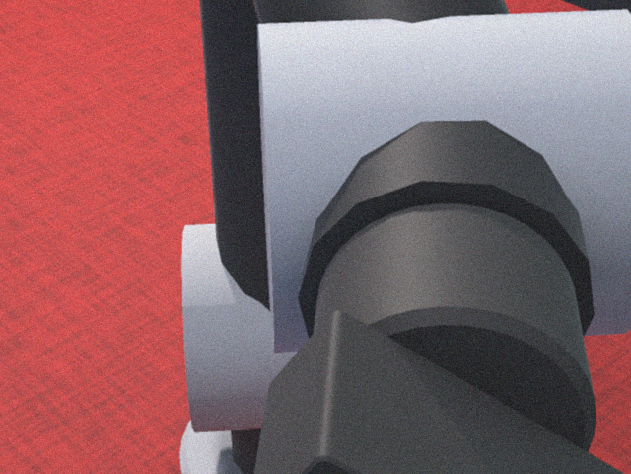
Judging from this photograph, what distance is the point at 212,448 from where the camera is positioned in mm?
664

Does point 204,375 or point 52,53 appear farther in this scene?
point 52,53

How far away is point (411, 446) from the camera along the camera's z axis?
9.64 inches

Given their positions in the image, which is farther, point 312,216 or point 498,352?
point 312,216

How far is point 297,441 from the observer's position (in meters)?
0.242

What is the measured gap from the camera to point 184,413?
736 mm

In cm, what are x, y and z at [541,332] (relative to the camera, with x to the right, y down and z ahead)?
(5.3, 2.2, 27.0)

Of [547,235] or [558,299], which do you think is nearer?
[558,299]

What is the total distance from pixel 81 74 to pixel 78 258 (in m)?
0.290

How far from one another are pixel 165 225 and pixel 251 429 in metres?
0.316

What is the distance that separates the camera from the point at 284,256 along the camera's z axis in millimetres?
334

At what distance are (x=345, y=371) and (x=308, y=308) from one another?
82 mm

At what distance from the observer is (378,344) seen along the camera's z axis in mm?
265

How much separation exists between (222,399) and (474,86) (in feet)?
0.908

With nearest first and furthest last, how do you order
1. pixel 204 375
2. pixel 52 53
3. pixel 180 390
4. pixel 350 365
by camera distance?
pixel 350 365
pixel 204 375
pixel 180 390
pixel 52 53

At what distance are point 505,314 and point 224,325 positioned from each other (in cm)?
30.5

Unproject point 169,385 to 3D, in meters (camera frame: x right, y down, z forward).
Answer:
(-0.096, 0.097, 0.757)

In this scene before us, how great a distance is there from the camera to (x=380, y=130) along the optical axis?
0.332m

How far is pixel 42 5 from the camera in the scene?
1.223 m

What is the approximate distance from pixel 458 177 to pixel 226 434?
0.399m

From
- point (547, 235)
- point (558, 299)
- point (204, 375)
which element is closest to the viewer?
point (558, 299)

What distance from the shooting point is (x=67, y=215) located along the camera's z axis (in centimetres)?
91.3

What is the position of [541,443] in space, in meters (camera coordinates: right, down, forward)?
(0.054, 0.049, 0.275)
